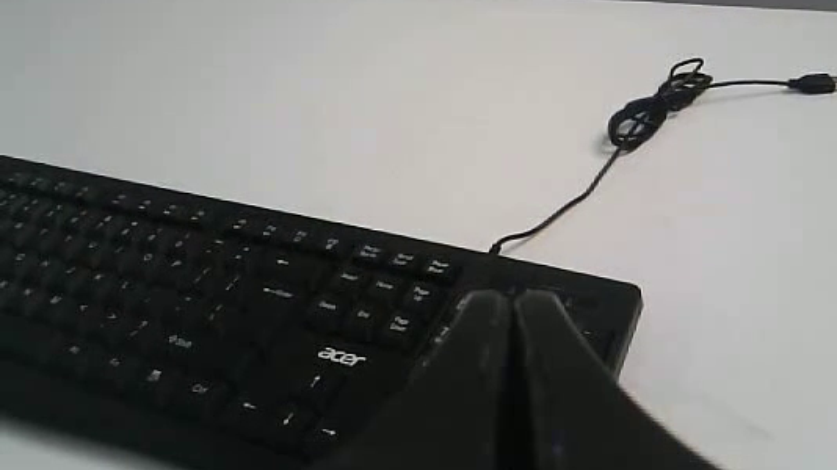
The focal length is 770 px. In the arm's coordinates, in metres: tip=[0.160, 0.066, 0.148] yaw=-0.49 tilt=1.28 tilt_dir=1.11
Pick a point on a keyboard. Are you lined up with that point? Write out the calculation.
Keyboard: at (237, 300)
Spot straight below the gripper: below the image
Offset right in the image ≈ -0.139 m
Offset up in the image ≈ 0.182 m
Image right, in the arm's axes = (cos(yaw), sin(yaw)) = (cos(-0.49), sin(-0.49)) = (0.882, -0.471)
Image up, in the arm's axes = (-sin(yaw), cos(yaw)) = (0.471, 0.882)
Move = offset right × image right + offset up × image up = -0.139 × (0.882, -0.471) + 0.182 × (0.471, 0.882) = (-0.037, 0.226) m
New position = tip + move = (0.160, 0.066) + (-0.037, 0.226) = (0.123, 0.292) m
Length of the move = √((-0.037)² + 0.226²) = 0.229 m
Lined up (within 0.02 m)? 0.229 ≥ 0.02, so no
